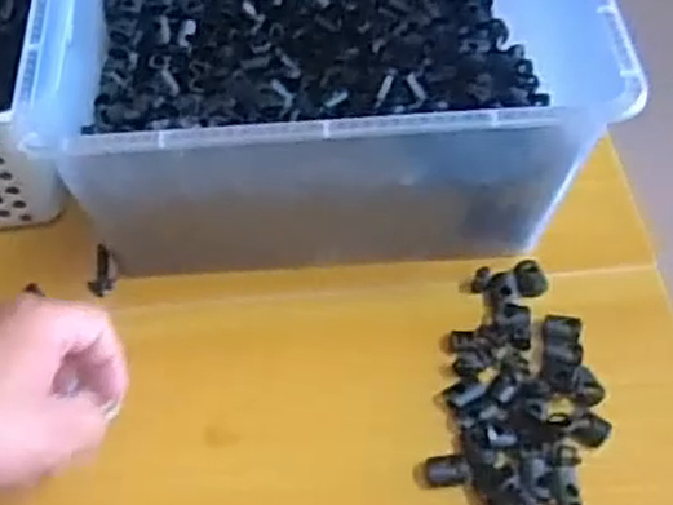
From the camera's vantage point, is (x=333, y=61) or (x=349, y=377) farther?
(x=333, y=61)

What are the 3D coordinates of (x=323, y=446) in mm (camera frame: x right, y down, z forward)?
(-8, 99, 516)

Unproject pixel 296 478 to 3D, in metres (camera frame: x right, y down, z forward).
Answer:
(-0.021, 0.114, 0.507)

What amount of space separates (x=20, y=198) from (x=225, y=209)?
0.128 m

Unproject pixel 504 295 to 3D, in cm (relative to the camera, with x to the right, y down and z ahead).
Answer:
(9.2, 2.3, 56.5)

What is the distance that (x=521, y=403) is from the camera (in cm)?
52.2

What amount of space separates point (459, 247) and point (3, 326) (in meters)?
0.283

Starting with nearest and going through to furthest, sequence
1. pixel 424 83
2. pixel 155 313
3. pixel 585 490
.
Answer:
pixel 585 490, pixel 155 313, pixel 424 83

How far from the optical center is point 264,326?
556mm

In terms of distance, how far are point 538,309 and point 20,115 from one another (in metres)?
0.295

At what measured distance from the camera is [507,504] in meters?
0.493

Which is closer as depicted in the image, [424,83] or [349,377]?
[349,377]

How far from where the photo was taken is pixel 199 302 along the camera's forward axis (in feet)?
1.848

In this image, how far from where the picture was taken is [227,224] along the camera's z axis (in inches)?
21.30

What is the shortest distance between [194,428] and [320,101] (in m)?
0.236

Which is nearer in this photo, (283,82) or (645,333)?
(645,333)

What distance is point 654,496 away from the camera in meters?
0.494

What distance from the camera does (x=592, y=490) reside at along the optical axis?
50.1 centimetres

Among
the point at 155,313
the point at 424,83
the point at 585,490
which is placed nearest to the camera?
the point at 585,490

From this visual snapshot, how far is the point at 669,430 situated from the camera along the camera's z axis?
517 millimetres

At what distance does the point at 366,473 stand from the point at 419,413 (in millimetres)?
42

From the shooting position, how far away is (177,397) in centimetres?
52.5

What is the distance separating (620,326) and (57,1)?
352 mm
